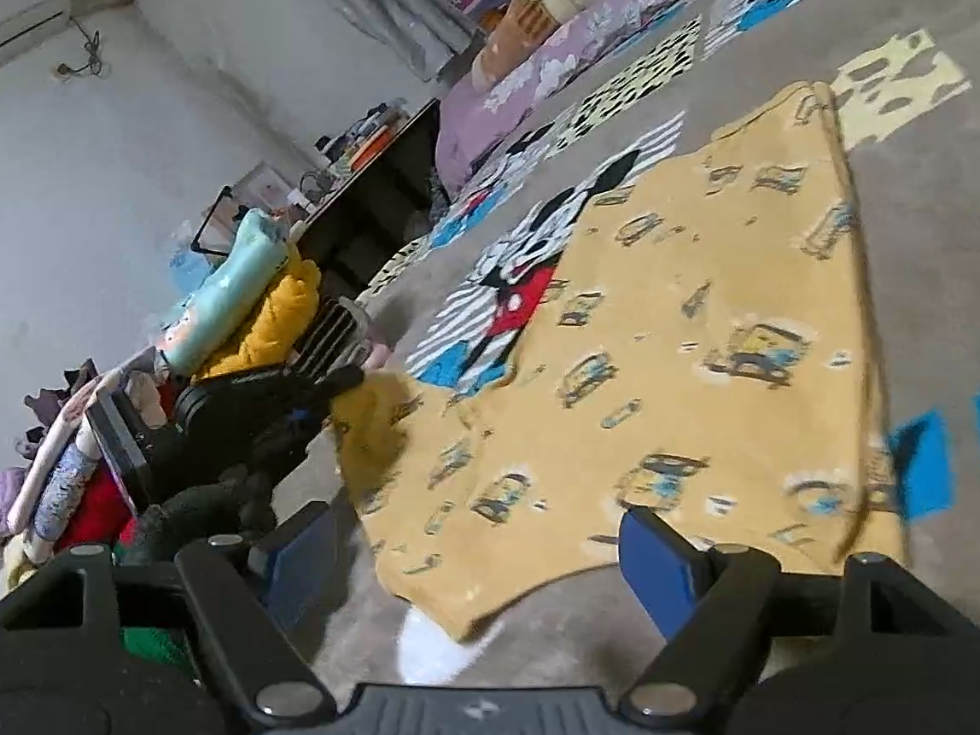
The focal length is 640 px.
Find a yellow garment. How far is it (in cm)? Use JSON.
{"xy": [287, 307], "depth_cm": 65.4}
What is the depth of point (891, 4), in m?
0.34
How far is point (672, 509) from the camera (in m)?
0.21
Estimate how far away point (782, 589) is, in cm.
8.5
